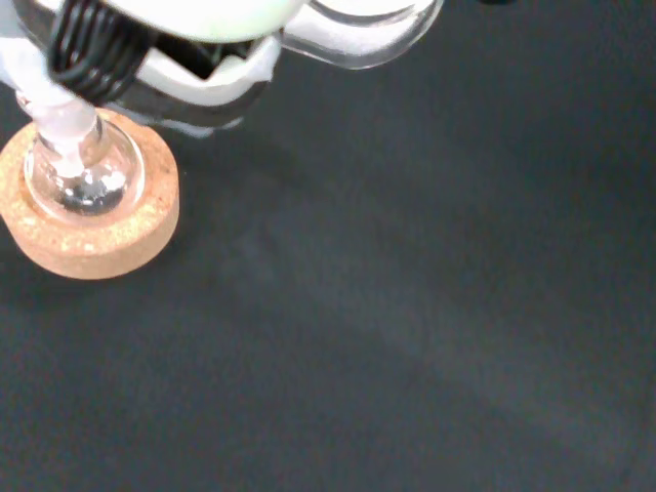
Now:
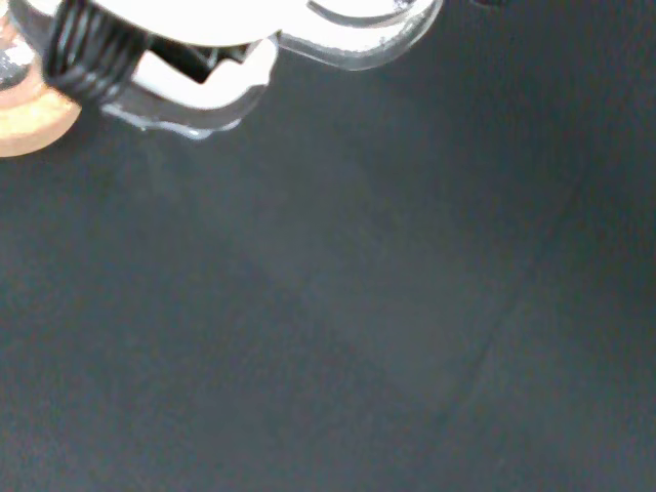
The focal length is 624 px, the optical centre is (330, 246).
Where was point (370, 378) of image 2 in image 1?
[526, 438]
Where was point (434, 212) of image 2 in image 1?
[543, 250]
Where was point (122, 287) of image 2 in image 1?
[241, 380]
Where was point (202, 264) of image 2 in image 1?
[315, 344]
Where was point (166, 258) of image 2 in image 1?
[279, 344]
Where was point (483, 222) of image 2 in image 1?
[601, 251]
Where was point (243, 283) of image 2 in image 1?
[361, 356]
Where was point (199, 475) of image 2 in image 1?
out of view
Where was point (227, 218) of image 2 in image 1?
[330, 294]
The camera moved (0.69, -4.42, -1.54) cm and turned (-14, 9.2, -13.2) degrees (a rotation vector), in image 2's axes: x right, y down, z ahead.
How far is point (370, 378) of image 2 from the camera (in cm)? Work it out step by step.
In image 1: (526, 438)
Lens distortion: small
Without the rotation = (526, 438) rotated by (14, -9.2, 13.2) degrees = (386, 303)
Shift in y = 303 - 378 = -75 px
Pixels from centre = 303 - 246 = 57 px
Depth = (focal length * move down - pixels from centre * move ahead) / shift = (624 * (-4.42) - 57 * (-1.54)) / (-75) = (-2758.08 - (-87.78)) / (-75) = -2670.3 / (-75) = 35.6 cm
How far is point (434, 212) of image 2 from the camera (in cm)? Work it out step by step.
In image 1: (543, 250)
Lens distortion: small
Without the rotation = (543, 250) rotated by (14, -9.2, 13.2) degrees = (451, 136)
Shift in y = 136 - 212 = -76 px
Pixels from centre = 136 - 246 = -110 px
Depth = (focal length * move down - pixels from centre * move ahead) / shift = (624 * (-4.42) - (-110) * (-1.54)) / (-76) = (-2758.08 - 169.4) / (-76) = -2927.48 / (-76) = 38.5 cm
